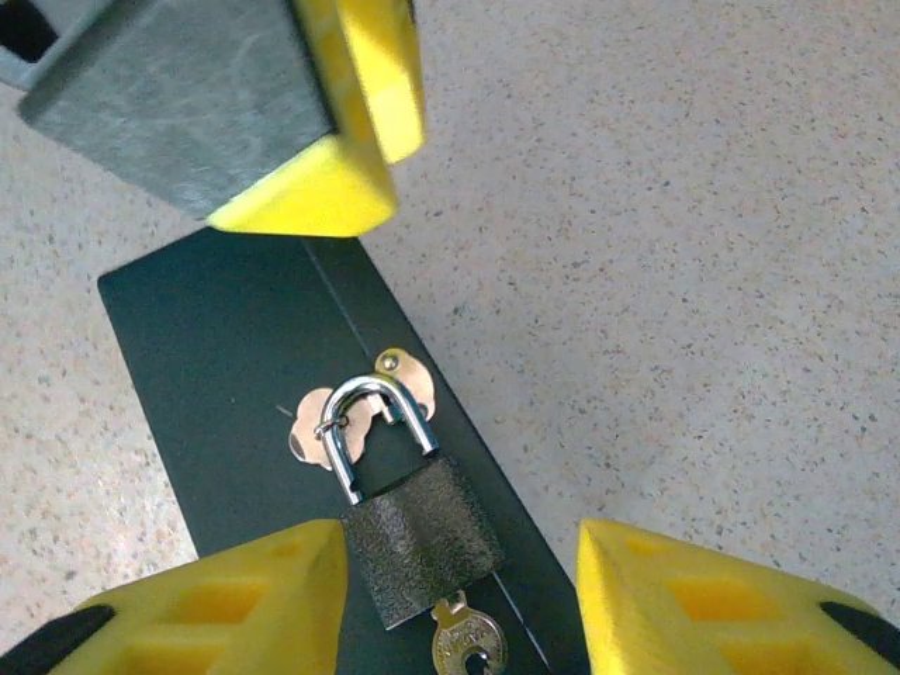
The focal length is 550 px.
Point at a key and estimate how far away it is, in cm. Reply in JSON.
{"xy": [468, 644], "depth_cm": 12.1}
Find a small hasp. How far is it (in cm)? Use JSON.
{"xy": [401, 373], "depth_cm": 14.8}
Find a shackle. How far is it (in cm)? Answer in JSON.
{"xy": [333, 439], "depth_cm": 14.0}
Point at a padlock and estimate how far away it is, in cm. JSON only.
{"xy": [421, 536], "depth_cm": 12.6}
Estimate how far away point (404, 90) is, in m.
0.150
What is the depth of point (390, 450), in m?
0.142
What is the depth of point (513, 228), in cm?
32.2
